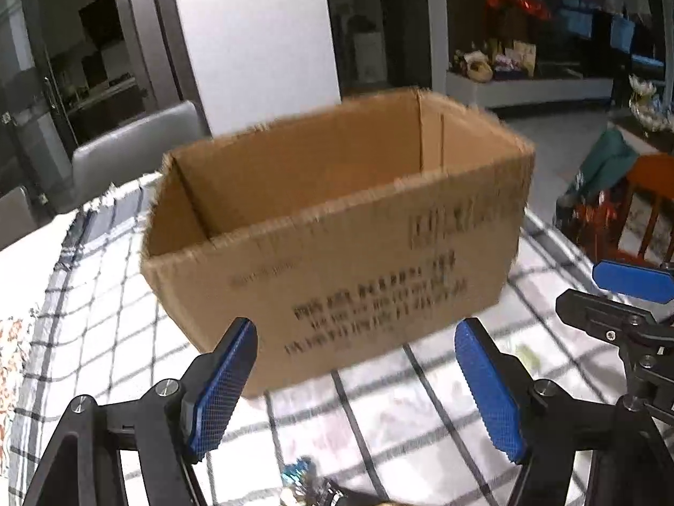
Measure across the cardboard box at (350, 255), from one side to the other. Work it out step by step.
Real size ~ 20.4 cm
Edges: (308, 112), (380, 355)
Size in pixels = sqrt((380 - 308)**2 + (355 - 112)**2) = 253 px
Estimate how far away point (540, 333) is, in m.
0.242
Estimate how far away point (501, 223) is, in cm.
19.7
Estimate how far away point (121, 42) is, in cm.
228.9
